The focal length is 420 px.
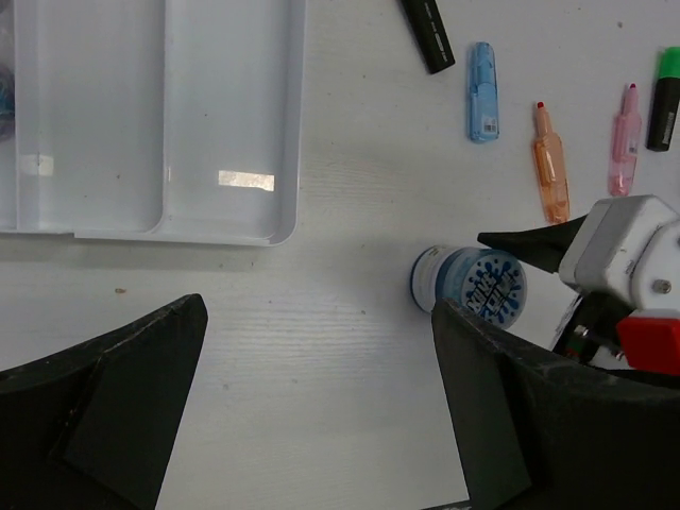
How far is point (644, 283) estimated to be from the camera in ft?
0.556

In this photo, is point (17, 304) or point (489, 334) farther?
point (17, 304)

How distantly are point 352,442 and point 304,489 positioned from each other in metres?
0.055

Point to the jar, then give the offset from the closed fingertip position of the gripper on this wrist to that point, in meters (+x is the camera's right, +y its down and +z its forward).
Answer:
(469, 286), offset (0.104, 0.003, 0.150)

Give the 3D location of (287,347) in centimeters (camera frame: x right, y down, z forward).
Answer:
(-3.6, 7.1, 33.4)

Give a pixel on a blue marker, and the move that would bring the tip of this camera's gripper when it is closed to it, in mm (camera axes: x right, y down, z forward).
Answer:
[482,75], offset (137, -176, 210)

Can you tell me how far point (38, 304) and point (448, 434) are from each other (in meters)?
0.353

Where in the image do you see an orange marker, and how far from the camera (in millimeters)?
(549, 159), 390 millimeters

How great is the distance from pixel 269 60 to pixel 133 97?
100 mm

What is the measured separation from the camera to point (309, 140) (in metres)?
0.327

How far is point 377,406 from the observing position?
1.194 ft

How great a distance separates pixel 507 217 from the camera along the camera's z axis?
0.393 m

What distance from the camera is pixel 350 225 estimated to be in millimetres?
343

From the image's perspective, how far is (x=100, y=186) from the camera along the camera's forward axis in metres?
0.279

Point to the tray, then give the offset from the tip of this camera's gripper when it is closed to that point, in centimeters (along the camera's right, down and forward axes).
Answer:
[159,105], offset (-11.4, -12.3, 13.8)

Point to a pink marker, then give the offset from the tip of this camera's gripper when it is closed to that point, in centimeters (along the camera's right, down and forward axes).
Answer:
(625, 124), offset (30.4, -15.3, 27.0)

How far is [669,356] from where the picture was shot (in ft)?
0.509

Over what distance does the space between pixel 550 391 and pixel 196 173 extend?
27.9cm

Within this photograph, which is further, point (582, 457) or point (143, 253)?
point (143, 253)

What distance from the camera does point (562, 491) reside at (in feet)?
0.229

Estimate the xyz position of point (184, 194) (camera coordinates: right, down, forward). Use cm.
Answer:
(-10.6, -4.6, 29.8)

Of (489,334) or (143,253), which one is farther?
(143,253)
